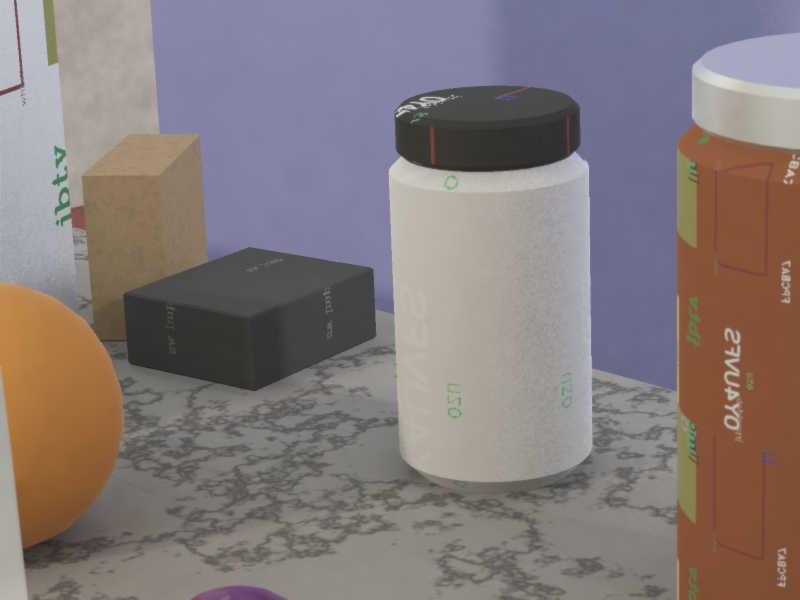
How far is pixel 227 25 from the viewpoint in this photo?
1.127m

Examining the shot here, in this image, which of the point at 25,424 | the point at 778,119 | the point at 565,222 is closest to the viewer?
the point at 778,119

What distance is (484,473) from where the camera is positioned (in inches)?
25.55

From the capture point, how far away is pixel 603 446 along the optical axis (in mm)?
691

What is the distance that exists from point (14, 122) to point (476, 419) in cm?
21.5

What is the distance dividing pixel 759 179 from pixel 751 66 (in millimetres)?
34

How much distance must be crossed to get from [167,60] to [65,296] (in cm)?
39.6

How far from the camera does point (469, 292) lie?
63.3 cm

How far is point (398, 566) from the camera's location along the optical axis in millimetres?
608

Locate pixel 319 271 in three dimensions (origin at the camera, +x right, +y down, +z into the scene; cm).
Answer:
(-3.0, -1.0, 79.7)

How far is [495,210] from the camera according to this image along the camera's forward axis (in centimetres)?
62.5

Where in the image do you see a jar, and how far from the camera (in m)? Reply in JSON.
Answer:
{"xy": [491, 287], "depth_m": 0.632}

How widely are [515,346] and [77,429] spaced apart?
0.131m

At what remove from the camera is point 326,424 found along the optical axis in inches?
28.37

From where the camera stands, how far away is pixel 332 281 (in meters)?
0.784

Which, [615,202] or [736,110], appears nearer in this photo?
[736,110]

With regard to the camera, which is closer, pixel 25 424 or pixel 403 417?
pixel 25 424

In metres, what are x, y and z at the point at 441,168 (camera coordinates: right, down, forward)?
(0.012, -0.038, 0.630)
